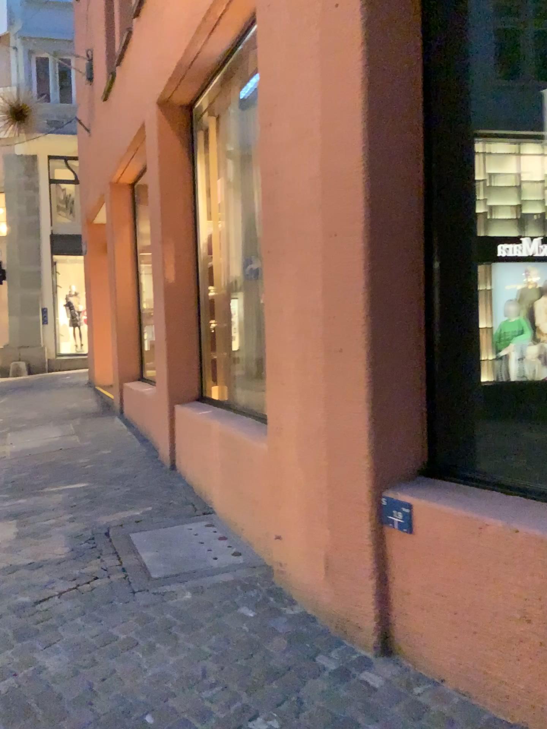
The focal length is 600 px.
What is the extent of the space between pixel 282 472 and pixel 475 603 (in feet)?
3.78

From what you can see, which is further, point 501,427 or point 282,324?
point 282,324

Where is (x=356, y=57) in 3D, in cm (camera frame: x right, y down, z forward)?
(31, -112, 225)

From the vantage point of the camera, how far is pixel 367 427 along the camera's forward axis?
2.31m

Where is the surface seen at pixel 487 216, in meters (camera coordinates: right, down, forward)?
(0.79, -0.51, 2.21)

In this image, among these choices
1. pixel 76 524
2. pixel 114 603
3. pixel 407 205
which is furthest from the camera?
pixel 76 524

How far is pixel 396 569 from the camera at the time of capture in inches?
89.9

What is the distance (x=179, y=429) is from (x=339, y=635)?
109 inches

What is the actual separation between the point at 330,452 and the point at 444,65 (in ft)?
5.15

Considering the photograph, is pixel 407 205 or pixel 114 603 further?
pixel 114 603

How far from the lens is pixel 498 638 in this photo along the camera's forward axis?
1.93 meters

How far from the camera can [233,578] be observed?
3100 millimetres

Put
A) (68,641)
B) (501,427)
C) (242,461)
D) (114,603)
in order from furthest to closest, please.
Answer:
(242,461) > (114,603) > (68,641) > (501,427)

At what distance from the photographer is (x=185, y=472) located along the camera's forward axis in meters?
4.88

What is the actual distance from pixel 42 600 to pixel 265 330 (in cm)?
171

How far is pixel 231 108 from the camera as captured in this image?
4746mm

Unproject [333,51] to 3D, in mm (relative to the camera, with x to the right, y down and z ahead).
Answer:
(237, -1187, 2348)

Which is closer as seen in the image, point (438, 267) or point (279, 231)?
point (438, 267)

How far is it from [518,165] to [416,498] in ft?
4.06

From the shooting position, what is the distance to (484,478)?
88.3 inches

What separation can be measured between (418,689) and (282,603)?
84 cm

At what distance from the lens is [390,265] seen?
7.68 ft

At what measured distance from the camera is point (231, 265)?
484cm
